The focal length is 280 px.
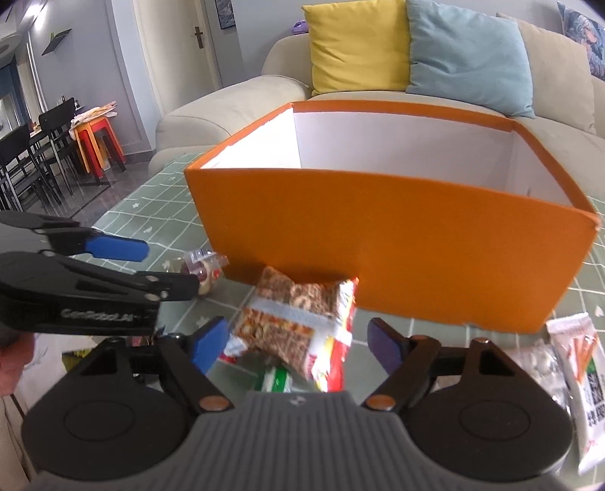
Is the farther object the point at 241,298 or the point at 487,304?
the point at 241,298

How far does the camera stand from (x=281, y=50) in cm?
101.2

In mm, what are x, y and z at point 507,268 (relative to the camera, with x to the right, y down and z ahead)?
(129, 9, 141)

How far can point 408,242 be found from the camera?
16.0cm

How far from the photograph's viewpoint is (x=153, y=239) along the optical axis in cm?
34.2

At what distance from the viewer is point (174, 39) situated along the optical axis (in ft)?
5.779

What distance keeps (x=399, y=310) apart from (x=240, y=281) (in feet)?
0.473

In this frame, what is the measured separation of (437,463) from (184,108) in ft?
2.963

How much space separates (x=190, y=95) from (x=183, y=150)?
78.89 inches

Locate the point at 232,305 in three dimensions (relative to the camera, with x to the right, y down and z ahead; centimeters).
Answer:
(-5.8, 4.5, 24.2)

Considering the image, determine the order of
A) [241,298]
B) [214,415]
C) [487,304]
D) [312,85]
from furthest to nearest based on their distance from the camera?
[312,85] → [241,298] → [487,304] → [214,415]

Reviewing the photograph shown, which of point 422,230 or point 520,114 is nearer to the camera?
point 422,230

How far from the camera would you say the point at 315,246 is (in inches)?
7.57

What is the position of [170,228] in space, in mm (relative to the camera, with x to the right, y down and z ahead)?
(-174, -35, 355)

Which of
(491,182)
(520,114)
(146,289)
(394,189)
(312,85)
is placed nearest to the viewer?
(146,289)

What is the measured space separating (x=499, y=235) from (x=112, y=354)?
0.612 feet

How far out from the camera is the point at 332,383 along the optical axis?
159mm

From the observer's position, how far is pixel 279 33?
1095mm

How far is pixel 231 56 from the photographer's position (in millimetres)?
2150

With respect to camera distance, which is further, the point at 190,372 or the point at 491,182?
the point at 491,182

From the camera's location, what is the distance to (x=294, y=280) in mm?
227

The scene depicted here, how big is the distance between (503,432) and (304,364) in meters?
0.129

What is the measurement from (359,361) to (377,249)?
8.0 centimetres
